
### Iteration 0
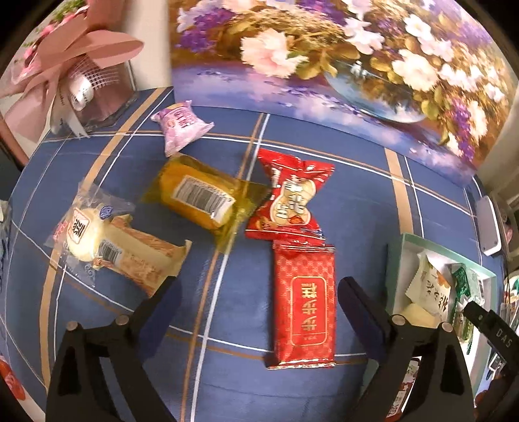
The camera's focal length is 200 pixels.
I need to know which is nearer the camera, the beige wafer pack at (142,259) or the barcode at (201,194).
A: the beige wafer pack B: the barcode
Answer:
A
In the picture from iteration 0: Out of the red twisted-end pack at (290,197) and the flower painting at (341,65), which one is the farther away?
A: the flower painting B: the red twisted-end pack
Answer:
A
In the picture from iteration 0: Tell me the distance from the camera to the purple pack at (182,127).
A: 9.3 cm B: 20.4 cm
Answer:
B

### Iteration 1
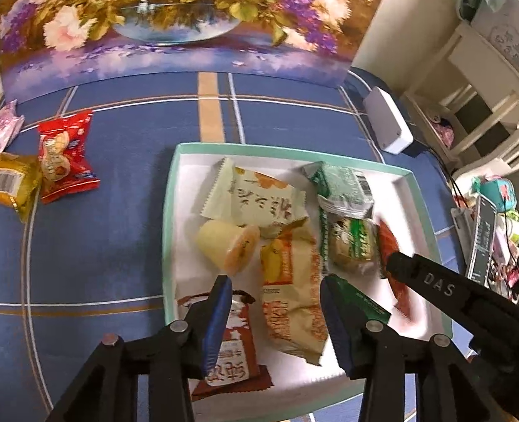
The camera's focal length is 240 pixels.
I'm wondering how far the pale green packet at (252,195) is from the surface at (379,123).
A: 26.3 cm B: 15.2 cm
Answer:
A
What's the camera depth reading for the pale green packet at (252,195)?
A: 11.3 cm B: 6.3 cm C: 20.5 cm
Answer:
C
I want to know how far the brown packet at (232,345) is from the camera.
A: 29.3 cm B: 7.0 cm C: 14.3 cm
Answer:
C

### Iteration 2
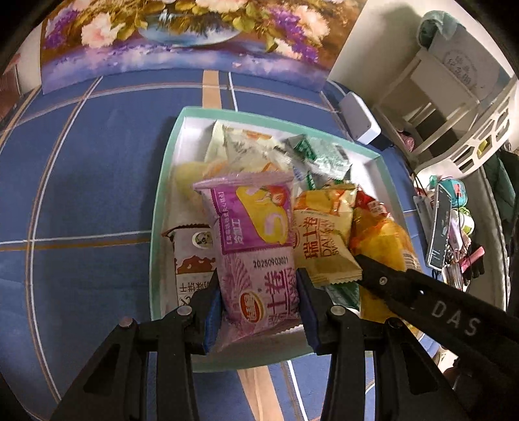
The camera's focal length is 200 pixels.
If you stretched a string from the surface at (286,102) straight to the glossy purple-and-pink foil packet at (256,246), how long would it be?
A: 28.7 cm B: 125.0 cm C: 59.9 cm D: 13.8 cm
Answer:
A
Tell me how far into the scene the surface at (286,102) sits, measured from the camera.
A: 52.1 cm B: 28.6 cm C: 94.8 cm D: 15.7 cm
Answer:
B
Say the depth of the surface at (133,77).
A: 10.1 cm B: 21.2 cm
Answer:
B
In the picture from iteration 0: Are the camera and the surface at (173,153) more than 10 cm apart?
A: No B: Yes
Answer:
B
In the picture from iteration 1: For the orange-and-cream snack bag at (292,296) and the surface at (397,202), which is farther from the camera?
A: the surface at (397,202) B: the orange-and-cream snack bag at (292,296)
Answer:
A
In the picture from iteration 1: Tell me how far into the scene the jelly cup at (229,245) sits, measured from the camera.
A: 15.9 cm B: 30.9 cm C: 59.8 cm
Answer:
A
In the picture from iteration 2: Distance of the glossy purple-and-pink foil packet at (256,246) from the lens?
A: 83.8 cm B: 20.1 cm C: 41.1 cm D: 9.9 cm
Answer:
D
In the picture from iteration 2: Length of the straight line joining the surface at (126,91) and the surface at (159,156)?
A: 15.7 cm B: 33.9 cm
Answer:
A
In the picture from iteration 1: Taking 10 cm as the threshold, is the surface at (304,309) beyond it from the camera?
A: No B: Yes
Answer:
B
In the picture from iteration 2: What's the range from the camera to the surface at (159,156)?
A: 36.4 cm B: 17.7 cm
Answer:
B
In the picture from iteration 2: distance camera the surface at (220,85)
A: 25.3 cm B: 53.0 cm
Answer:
A
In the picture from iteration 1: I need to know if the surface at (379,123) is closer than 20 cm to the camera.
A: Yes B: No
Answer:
B
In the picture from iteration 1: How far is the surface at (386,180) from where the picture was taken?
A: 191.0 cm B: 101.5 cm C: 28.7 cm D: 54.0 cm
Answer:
C
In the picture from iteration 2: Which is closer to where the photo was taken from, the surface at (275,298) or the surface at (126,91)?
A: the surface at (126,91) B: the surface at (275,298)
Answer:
B
